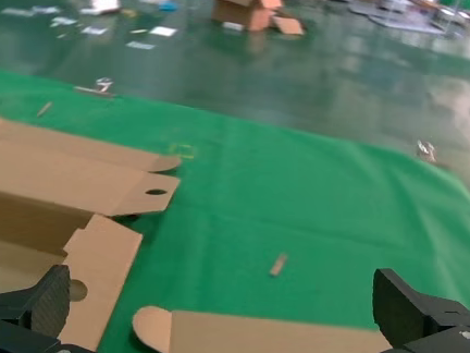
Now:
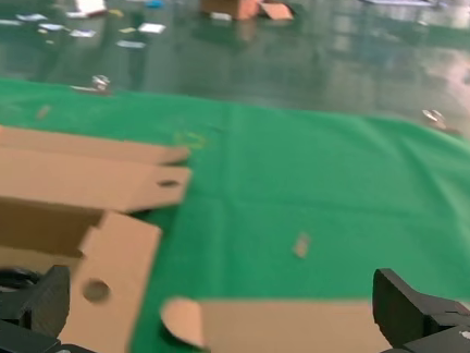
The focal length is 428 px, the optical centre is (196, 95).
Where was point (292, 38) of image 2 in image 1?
[301, 54]
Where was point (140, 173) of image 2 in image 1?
[131, 179]
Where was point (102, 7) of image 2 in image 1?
[116, 6]
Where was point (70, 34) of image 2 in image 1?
[81, 30]
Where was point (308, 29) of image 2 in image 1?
[318, 47]
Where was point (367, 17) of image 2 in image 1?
[378, 40]
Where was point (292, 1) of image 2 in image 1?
[305, 17]
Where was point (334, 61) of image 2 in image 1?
[342, 80]
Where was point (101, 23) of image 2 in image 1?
[113, 22]
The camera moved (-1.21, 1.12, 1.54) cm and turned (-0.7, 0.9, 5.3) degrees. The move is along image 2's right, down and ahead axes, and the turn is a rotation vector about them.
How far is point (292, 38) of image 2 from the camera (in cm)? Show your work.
Match in image 1: (301, 54)
Lens distortion: small
With the camera's turn undone = (301, 54) rotated by (0.7, -0.9, -5.3) degrees = (290, 40)
Disparity in x = 290 - 292 = -2 px, too small to triangulate
Depth by eye ≈ 362.4 cm
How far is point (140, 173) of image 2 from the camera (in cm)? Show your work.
Match in image 1: (131, 179)
Lens distortion: small
With the camera's turn undone = (131, 179) rotated by (0.7, -0.9, -5.3) degrees = (132, 180)
Disparity in x = 132 - 140 = -8 px, too small to triangulate
Depth by eye ≈ 50.3 cm
